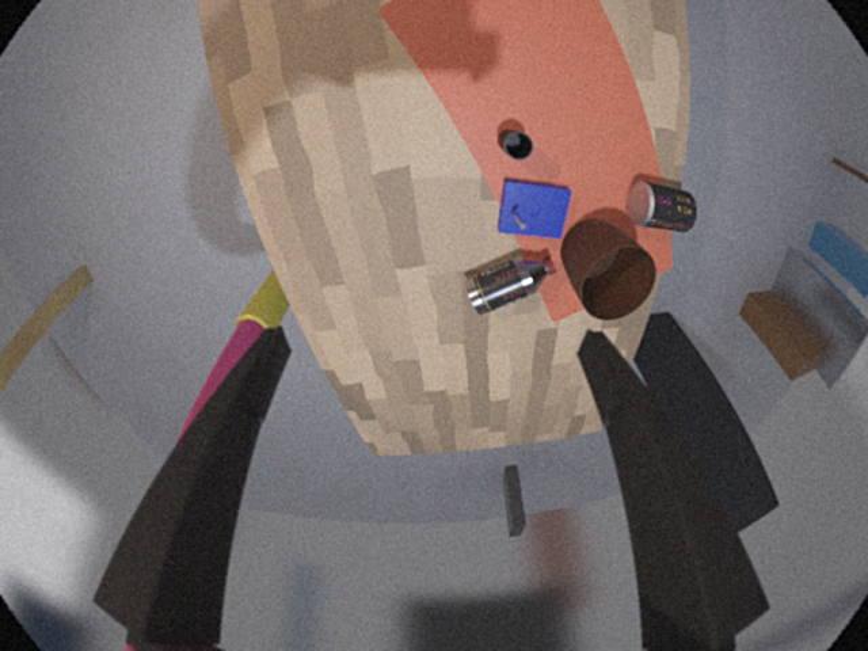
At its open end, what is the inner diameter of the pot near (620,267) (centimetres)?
approximately 13.0 centimeters
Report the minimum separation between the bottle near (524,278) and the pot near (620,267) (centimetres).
approximately 1.6 centimeters
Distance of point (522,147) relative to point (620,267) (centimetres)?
approximately 27.7 centimeters
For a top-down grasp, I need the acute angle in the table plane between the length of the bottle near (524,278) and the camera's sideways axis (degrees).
approximately 28°
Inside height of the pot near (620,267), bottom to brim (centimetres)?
approximately 11.2 centimeters
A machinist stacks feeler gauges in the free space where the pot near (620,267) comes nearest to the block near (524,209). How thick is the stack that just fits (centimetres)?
approximately 1.2 centimeters
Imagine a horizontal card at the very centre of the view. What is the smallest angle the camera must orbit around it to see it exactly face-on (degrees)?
approximately 40°
